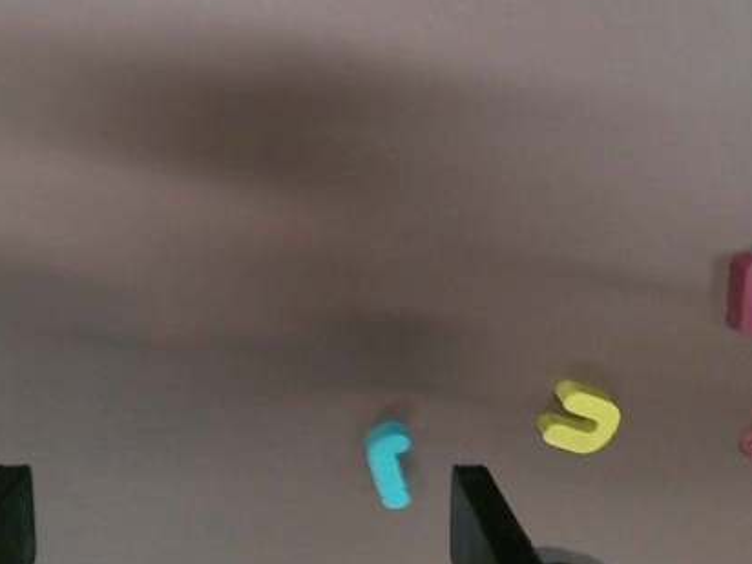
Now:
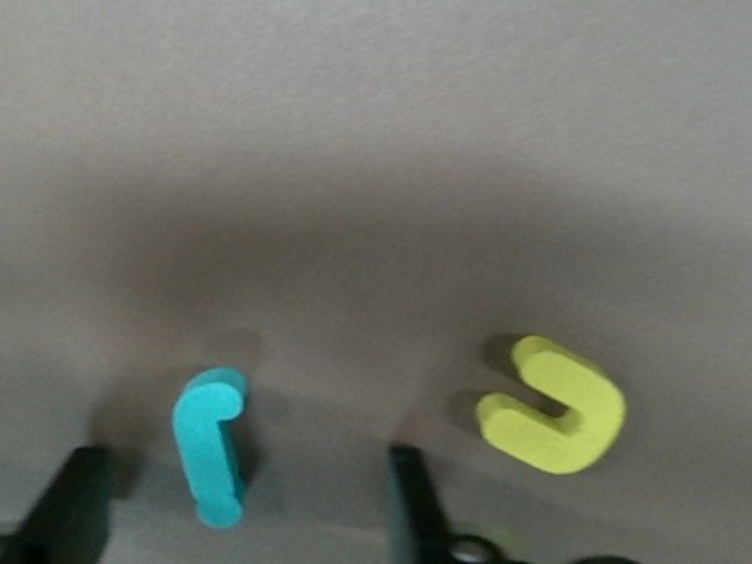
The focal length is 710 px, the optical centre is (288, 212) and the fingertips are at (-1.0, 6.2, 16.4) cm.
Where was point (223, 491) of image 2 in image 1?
[397, 488]
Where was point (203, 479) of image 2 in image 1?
[386, 483]
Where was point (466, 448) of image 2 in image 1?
[531, 444]
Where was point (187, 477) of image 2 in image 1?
[375, 482]
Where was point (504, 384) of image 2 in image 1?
[552, 407]
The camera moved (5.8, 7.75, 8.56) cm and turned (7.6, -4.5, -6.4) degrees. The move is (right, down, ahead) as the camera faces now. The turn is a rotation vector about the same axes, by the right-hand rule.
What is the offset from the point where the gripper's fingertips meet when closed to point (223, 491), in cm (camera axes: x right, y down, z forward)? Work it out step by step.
Same point in image 1: (397, 488)
Lens distortion: small
Corrected for the turn = (397, 488) rotated by (-7.6, 4.5, 6.4) degrees = (424, 623)
Shift in x = 424 - 223 = 201 px
Pixels from centre = 424 - 288 = 136 px
Depth = (focal length × move right - pixels from centre × move ahead) / shift = (710 × 5.8 - 136 × 8.56) / 201 = (4118 - 1164.16) / 201 = 2953.84 / 201 = 14.7 cm
Right of the camera = (x - centre x) × depth / focal length = (223 - 288) × 14.7 / 710 = -1.3 cm
Down from the camera = (y - centre y) × depth / focal length = (491 - 212) × 14.7 / 710 = 5.8 cm
Offset = (right, down, depth) - fingertips = (-1.3, 5.8, 14.7) - (-1.0, 6.2, 16.4) = (-0.3, -0.4, -1.7) cm
Between the fingers? yes
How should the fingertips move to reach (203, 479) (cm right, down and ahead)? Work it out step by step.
Same point in image 1: (386, 483)
Lens distortion: small
Corrected for the turn = (386, 483) rotated by (-7.6, 4.5, 6.4) degrees = (413, 615)
Shift in x = 413 - 203 = 210 px
Pixels from centre = 413 - 288 = 125 px
Depth = (focal length × move right - pixels from centre × move ahead) / shift = (710 × 5.8 - 125 × 8.56) / 210 = (4118 - 1070) / 210 = 3048 / 210 = 14.5 cm
Right of the camera = (x - centre x) × depth / focal length = (203 - 288) × 14.5 / 710 = -1.7 cm
Down from the camera = (y - centre y) × depth / focal length = (479 - 212) × 14.5 / 710 = 5.5 cm
Offset = (right, down, depth) - fingertips = (-1.7, 5.5, 14.5) - (-1.0, 6.2, 16.4) = (-0.7, -0.7, -1.9) cm
Between the fingers? yes
